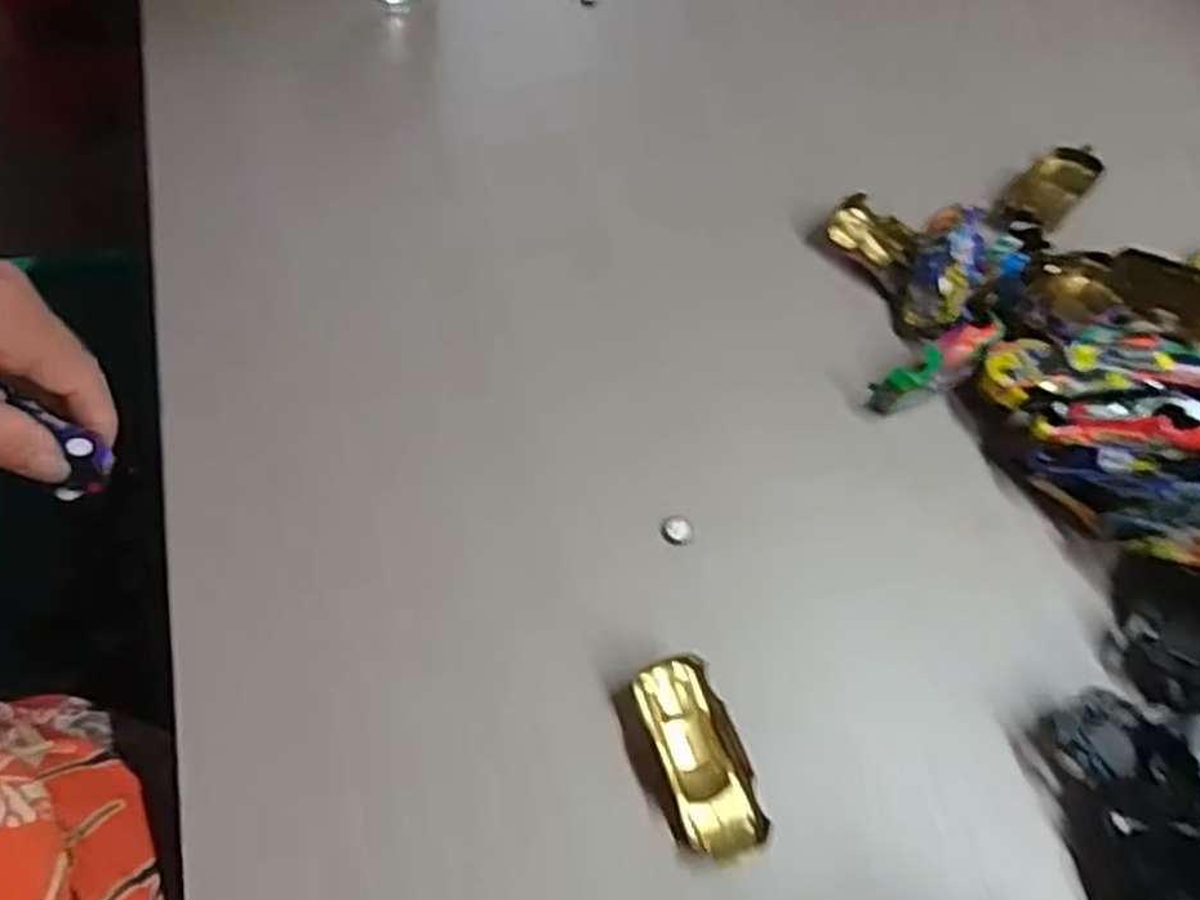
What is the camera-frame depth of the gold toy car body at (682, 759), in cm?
29.8
